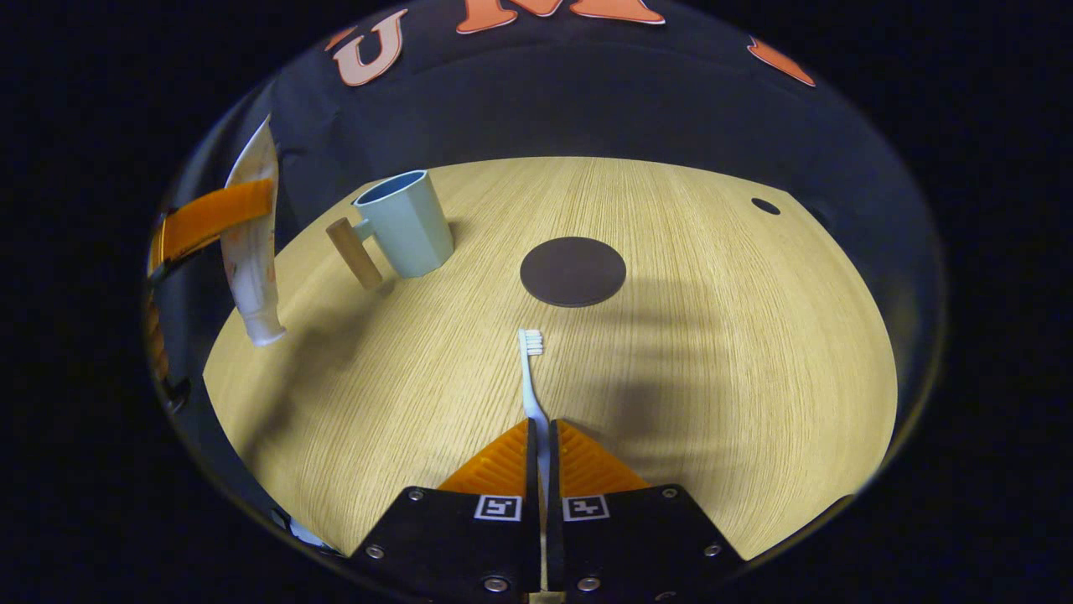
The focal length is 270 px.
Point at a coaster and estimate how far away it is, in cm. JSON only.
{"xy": [572, 272], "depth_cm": 20.6}
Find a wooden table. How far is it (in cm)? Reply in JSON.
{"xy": [712, 352], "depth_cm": 14.5}
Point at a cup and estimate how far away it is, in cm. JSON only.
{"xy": [405, 222], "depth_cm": 18.3}
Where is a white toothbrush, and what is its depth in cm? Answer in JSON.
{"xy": [530, 378], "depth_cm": 15.3}
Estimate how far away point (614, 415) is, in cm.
13.2
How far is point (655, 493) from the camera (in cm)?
6.3
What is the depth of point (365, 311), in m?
0.210
